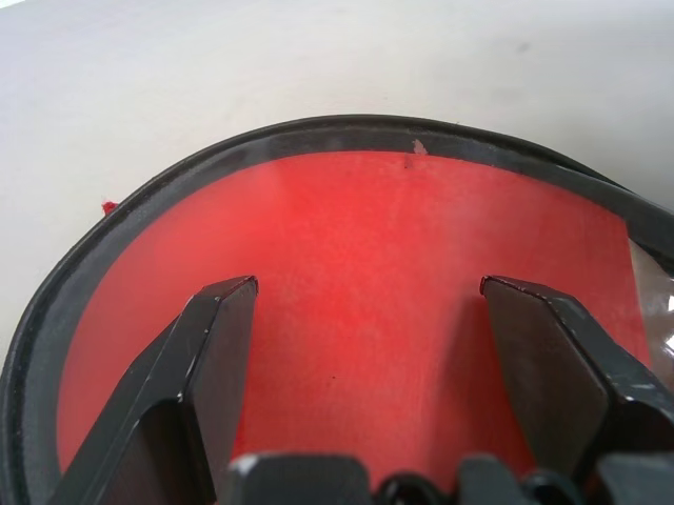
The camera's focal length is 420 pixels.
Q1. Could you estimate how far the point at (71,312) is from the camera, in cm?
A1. 11.3 cm

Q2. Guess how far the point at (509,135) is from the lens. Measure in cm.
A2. 15.3 cm

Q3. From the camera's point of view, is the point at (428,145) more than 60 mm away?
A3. Yes

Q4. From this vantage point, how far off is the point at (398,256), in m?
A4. 0.117 m

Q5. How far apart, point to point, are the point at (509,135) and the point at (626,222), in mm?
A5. 53 mm

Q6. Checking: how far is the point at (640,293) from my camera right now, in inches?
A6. 4.2 in

